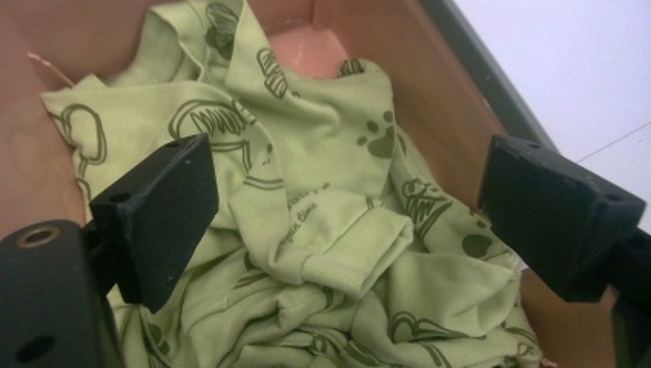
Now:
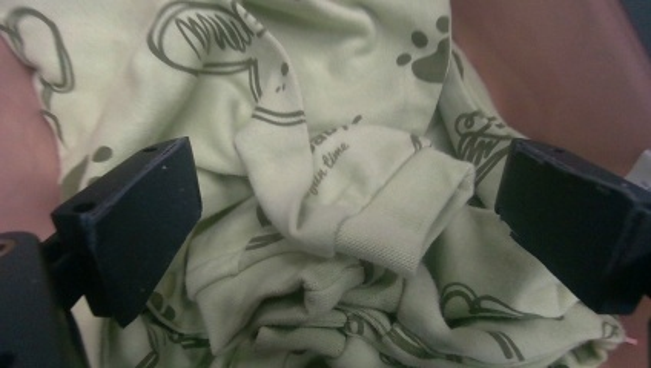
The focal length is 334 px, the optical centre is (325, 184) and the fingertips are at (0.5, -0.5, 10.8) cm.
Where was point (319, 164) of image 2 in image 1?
[294, 219]
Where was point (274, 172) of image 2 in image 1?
[258, 225]
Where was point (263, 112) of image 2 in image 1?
[252, 180]
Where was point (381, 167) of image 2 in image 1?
[341, 221]
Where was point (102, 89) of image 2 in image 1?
[127, 162]
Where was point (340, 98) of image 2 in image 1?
[312, 170]
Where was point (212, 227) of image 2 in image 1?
[206, 274]
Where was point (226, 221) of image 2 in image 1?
[218, 268]
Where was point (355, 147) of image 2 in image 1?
[322, 206]
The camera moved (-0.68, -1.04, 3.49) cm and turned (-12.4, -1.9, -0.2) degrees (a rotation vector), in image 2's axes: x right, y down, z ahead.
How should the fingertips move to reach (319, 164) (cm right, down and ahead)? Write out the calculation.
Same point in image 1: (294, 219)
Lens distortion: small
Without the rotation = (294, 219) rotated by (12.4, 1.9, 0.2) degrees = (305, 146)
Parallax in y = 146 − 164 = -18 px
Pixels from centre = 146 − 184 = -38 px
Depth = (focal length × move down − pixels from centre × move ahead) ÷ parallax = (334 × (-1.04) − (-38) × 3.49) ÷ (-18) = (-347.36 − (-132.62)) ÷ (-18) = -214.74 ÷ (-18) = 11.9 cm
Right of the camera = (x − centre x) × depth ÷ focal length = (319 − 325) × 11.9 ÷ 334 = -0.2 cm
Down from the camera = (y − centre y) × depth ÷ focal length = (164 − 184) × 11.9 ÷ 334 = -0.7 cm
Offset = (right, down, depth) − fingertips = (-0.2, -0.7, 11.9) − (0.5, -0.5, 10.8) = (-0.7, -0.2, 1.1) cm
Between the fingers? maybe
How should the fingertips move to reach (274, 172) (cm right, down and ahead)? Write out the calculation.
Same point in image 1: (258, 225)
Lens distortion: small
Without the rotation = (258, 225) rotated by (12.4, 1.9, 0.2) degrees = (270, 152)
Parallax in y = 152 − 172 = -20 px
Pixels from centre = 152 − 184 = -32 px
Depth = (focal length × move down − pixels from centre × move ahead) ÷ parallax = (334 × (-1.04) − (-32) × 3.49) ÷ (-20) = (-347.36 − (-111.68)) ÷ (-20) = -235.68 ÷ (-20) = 11.8 cm
Right of the camera = (x − centre x) × depth ÷ focal length = (274 − 325) × 11.8 ÷ 334 = -1.8 cm
Down from the camera = (y − centre y) × depth ÷ focal length = (172 − 184) × 11.8 ÷ 334 = -0.4 cm
Offset = (right, down, depth) − fingertips = (-1.8, -0.4, 11.8) − (0.5, -0.5, 10.8) = (-2.3, 0.1, 1.0) cm
Between the fingers? maybe
